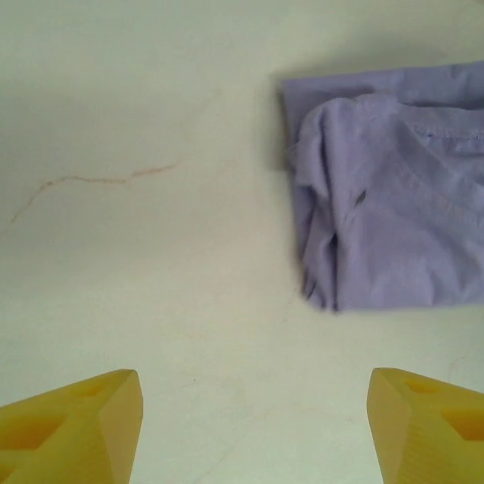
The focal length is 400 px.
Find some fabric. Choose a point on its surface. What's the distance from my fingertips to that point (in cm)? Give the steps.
Where the fingertips would meet: at (255, 389), depth ≈ 9.4 cm
Fabric: at (416, 216), depth ≈ 25.1 cm
Forward = object depth − fingertip depth = 25.1 − 9.4 = 15.7 cm
Right of the fingertips ≈ 10.5 cm
Down from the fingertips ≈ -5.1 cm
Total distance = √(forward² + right² + down²) = √(15.7² + 10.5² + (-5.1)²) = 19.6 cm
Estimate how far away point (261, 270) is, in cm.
24.6
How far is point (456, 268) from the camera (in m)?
0.25
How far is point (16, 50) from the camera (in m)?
0.20
